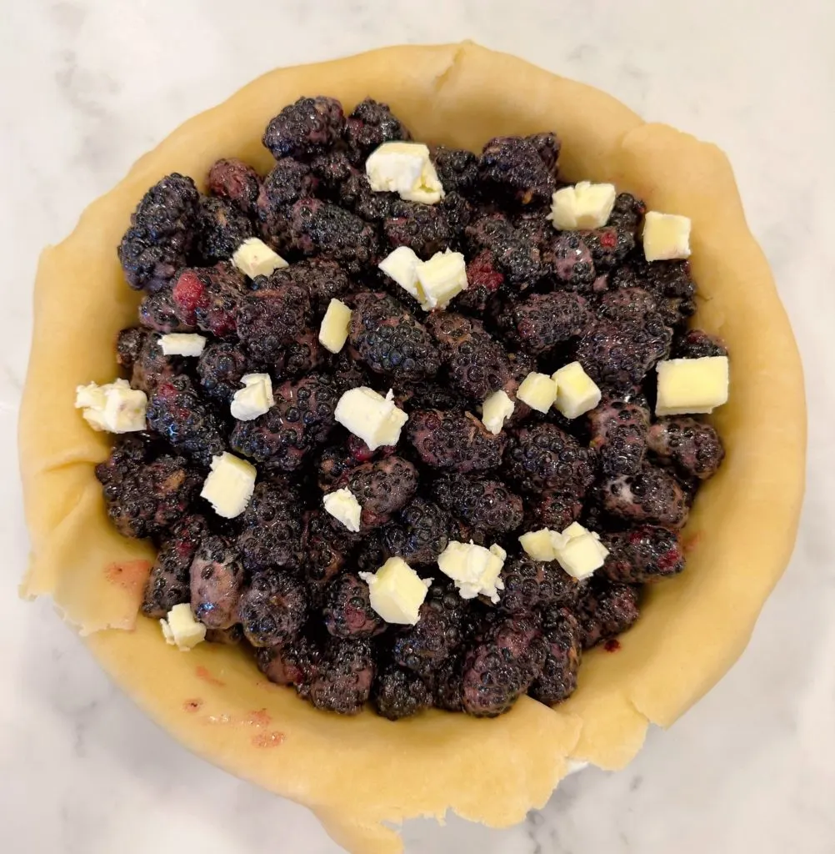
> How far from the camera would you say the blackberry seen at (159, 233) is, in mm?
Depth: 348mm.
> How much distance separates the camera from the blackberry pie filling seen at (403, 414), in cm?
The blackberry pie filling seen at (403, 414) sits about 33.5cm away.
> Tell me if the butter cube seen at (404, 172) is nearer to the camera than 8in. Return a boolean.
False
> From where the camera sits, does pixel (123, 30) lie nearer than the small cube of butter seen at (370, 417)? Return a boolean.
False
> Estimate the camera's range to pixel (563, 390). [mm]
Somewhere near 346mm.
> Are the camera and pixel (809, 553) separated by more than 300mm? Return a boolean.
True
